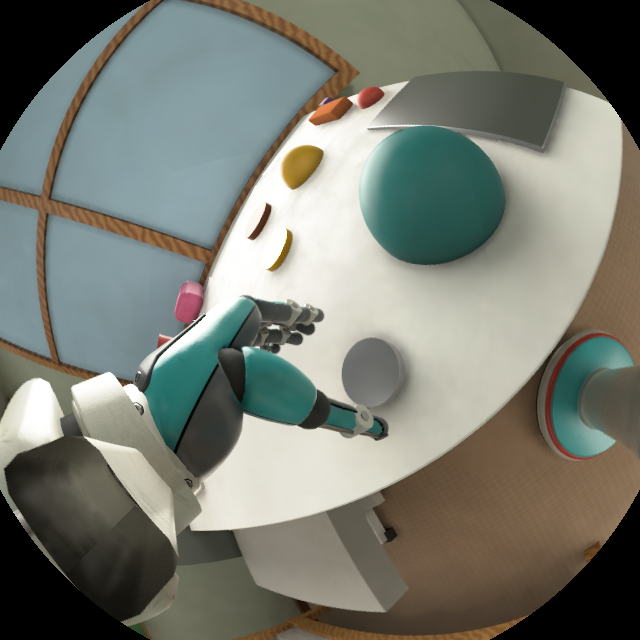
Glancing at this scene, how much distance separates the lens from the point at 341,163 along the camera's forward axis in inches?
9.02

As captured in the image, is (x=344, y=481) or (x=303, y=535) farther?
(x=303, y=535)

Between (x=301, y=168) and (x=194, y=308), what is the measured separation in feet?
1.784

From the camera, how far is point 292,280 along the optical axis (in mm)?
240

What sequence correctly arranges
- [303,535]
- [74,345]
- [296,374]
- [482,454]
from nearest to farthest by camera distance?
[296,374], [303,535], [482,454], [74,345]

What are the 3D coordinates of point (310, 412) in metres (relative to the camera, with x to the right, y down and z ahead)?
(-0.003, 0.029, 0.065)

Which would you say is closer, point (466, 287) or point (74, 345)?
point (466, 287)

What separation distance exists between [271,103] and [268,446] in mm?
864

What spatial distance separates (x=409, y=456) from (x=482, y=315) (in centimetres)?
8.8

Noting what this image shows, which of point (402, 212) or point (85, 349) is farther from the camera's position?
point (85, 349)

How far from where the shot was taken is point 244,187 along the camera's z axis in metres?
0.606

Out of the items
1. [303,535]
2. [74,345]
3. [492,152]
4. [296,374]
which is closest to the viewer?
[296,374]

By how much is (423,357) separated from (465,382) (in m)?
0.029

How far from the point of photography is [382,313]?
142 mm

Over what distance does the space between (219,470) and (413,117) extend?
58.3 cm

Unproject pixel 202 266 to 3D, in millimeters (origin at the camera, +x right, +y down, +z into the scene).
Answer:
(-441, -201, 722)

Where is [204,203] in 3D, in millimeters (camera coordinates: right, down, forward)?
(-384, -387, 584)

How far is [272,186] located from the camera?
1.374 feet

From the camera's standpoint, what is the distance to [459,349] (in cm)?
9.9

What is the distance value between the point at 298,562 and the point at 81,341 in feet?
4.124

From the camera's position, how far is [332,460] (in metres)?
0.141

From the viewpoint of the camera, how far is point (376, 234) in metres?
0.133

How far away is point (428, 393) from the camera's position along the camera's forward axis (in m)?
0.106
